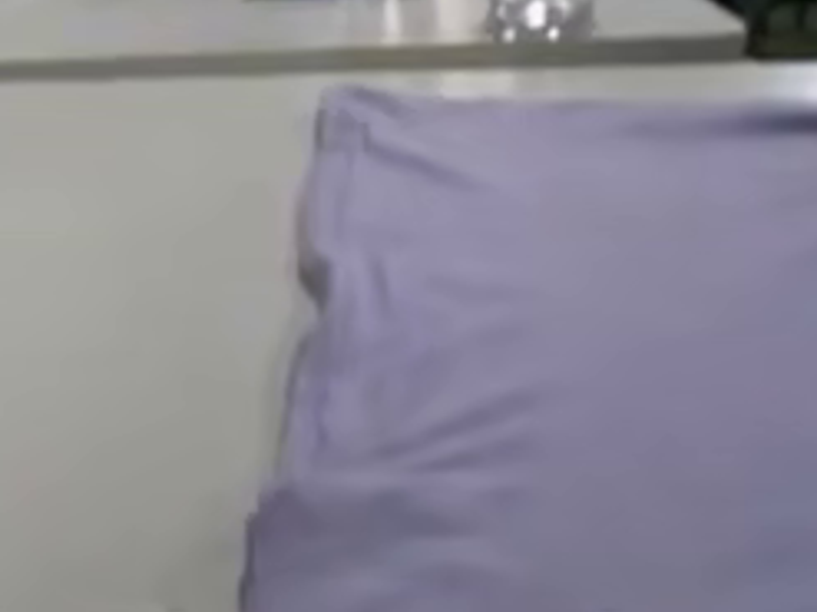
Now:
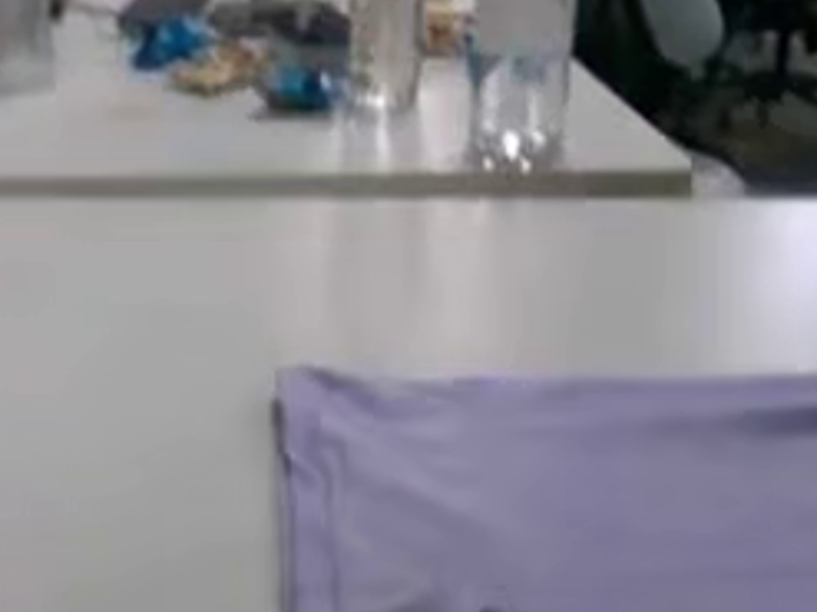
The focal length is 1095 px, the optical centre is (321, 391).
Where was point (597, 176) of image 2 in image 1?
[632, 44]
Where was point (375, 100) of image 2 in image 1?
out of view
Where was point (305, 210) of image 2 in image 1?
[302, 85]
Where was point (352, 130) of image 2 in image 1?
[357, 6]
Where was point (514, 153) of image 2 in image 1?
[540, 22]
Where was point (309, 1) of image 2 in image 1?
out of view
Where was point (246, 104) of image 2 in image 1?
out of view
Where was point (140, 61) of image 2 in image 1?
out of view
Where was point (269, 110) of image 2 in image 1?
out of view
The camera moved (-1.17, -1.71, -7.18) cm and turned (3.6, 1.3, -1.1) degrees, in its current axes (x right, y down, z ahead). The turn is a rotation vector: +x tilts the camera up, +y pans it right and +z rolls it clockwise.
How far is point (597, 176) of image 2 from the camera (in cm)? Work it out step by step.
Same point in image 1: (632, 44)
Lens distortion: small
Without the rotation = (632, 44) rotated by (-3.6, -1.3, 1.1) degrees = (606, 126)
Shift in y = 126 − 176 = -50 px
Pixels from centre = 126 − 391 = -265 px
Depth = (focal length × move down − pixels from centre × move ahead) / shift = (1095 × (-1.71) − (-265) × (-7.18)) / (-50) = (-1872.45 − 1902.7) / (-50) = -3775.15 / (-50) = 75.5 cm
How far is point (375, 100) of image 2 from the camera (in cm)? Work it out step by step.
Same point in image 1: out of view, so can't triangulate
Depth ≈ 89.2 cm
